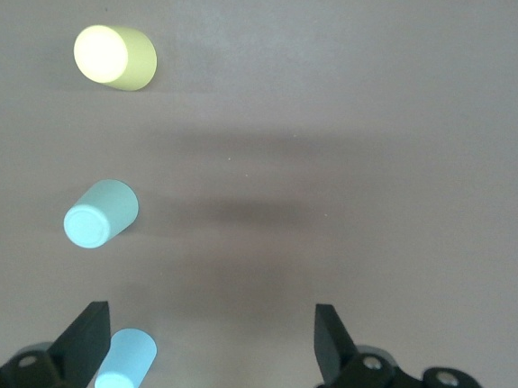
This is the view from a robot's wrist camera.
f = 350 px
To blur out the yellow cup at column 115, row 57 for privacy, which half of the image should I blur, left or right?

left

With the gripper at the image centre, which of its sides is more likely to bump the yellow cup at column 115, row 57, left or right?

left

